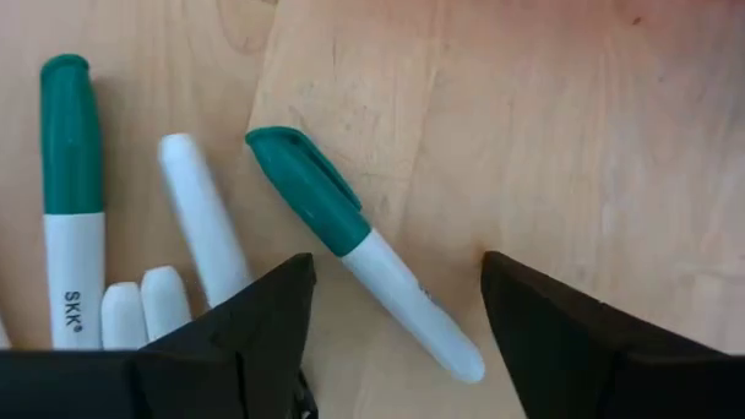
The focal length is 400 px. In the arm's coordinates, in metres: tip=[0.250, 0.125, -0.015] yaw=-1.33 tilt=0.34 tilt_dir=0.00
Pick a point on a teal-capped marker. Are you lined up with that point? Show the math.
Teal-capped marker: at (359, 250)
Where the gripper would land: (393, 267)
Offset right in the image ≈ -0.011 m
Offset up in the image ≈ 0.007 m
Image right, in the arm's axes = (cos(yaw), sin(yaw)) = (cos(-1.33), sin(-1.33)) = (0.238, -0.971)
Image up, in the arm's axes = (-sin(yaw), cos(yaw)) = (0.971, 0.238)
Move = offset right × image right + offset up × image up = -0.011 × (0.238, -0.971) + 0.007 × (0.971, 0.238) = (0.004, 0.012) m
Target = tip + move = (0.250, 0.125) + (0.004, 0.012) = (0.254, 0.137) m
Distance to move = √(0.004² + 0.012²) = 0.013 m
Lined up (within 0.02 m)? 0.013 < 0.02, so yes
